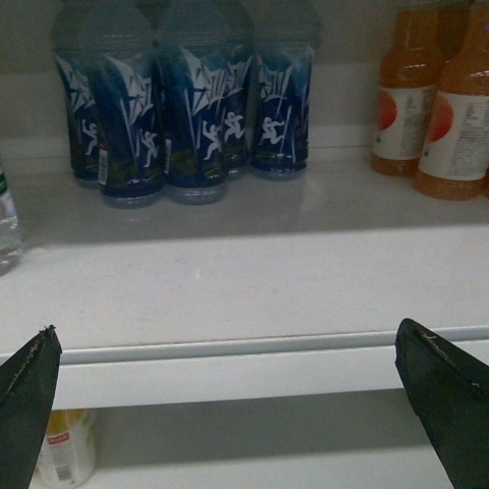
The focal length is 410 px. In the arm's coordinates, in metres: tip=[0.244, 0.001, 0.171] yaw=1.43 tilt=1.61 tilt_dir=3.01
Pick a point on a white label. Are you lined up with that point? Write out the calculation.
White label: pixel (62, 448)
Spot straight below the gripper: below the picture
Offset right in the picture ≈ -0.147 m
Offset up in the picture ≈ 0.207 m
Picture right, in the arm's axes = (cos(yaw), sin(yaw)) = (cos(1.43), sin(1.43)) = (0.140, 0.990)
Picture up, in the arm's axes = (-sin(yaw), cos(yaw)) = (-0.990, 0.140)
Move = offset right × picture right + offset up × picture up = -0.147 × (0.140, 0.990) + 0.207 × (-0.990, 0.140) = (-0.226, -0.117) m
New position = tip + move = (0.244, 0.001) + (-0.226, -0.117) = (0.018, -0.116) m
Length of the move = √((-0.226)² + (-0.117)²) = 0.254 m
Lined up (within 0.02 m)? 0.254 ≥ 0.02, so no
